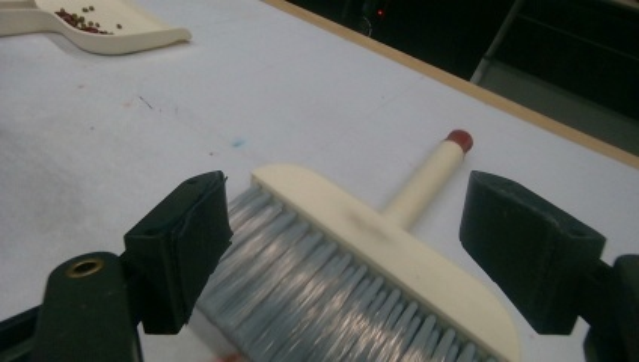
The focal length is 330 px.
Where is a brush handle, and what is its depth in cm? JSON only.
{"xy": [409, 202], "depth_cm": 20.9}
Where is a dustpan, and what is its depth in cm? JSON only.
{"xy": [122, 20], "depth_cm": 36.1}
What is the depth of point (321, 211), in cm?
18.1
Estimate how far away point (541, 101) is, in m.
1.46
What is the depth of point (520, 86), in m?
1.47
